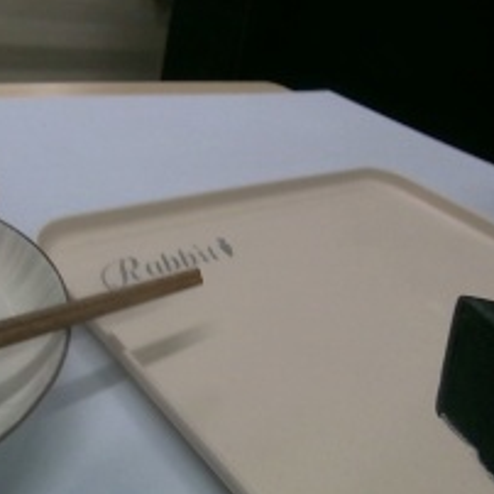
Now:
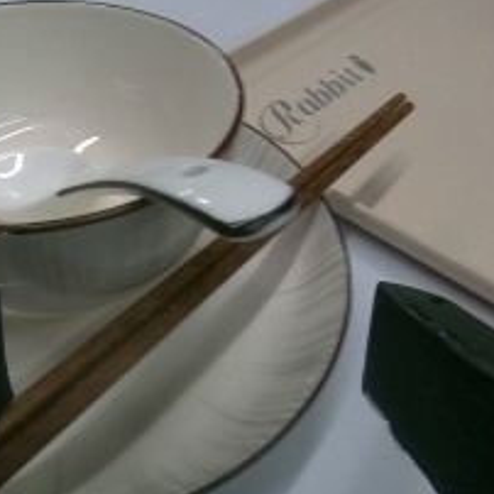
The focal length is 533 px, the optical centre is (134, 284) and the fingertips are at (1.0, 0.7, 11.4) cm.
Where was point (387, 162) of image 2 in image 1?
[189, 330]
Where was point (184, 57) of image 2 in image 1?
out of view
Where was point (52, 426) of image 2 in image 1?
out of view
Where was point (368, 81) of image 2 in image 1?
[220, 261]
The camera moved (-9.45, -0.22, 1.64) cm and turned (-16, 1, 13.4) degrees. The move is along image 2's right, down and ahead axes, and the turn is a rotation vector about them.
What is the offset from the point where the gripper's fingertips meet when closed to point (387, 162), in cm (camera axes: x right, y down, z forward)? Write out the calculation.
In image 1: (189, 330)
Lens distortion: small
Without the rotation = (189, 330) rotated by (16, -1, -13.4) degrees = (172, 168)
Shift in x = 172 − 387 = -215 px
Pixels from centre = 172 − 134 = 38 px
Depth = (focal length × move right − pixels from centre × move ahead) ÷ shift = (533 × (-9.45) − 38 × 1.64) ÷ (-215) = (-5036.85 − 62.32) ÷ (-215) = -5099.17 ÷ (-215) = 23.7 cm
Right of the camera = (x − centre x) × depth ÷ focal length = (387 − 134) × 23.7 ÷ 533 = 11.2 cm
Down from the camera = (y − centre y) × depth ÷ focal length = (162 − 284) × 23.7 ÷ 533 = -5.4 cm
Offset = (right, down, depth) − fingertips = (11.2, -5.4, 23.7) − (1.0, 0.7, 11.4) = (10.2, -6.1, 12.3) cm
If I closed now, would that point be between the fingertips? no
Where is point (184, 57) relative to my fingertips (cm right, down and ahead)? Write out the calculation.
In image 1: out of view, so can't triangulate
Depth by eye ≈ 16.9 cm
Right of the camera = (x − centre x) × depth ÷ focal length = (184 − 134) × 16.9 ÷ 533 = 1.6 cm
Down from the camera = (y − centre y) × depth ÷ focal length = (57 − 284) × 16.9 ÷ 533 = -7.2 cm
Offset = (right, down, depth) − fingertips = (1.6, -7.2, 16.9) − (1.0, 0.7, 11.4) = (0.6, -7.9, 5.5) cm
If I closed now, would that point be between the fingertips? no
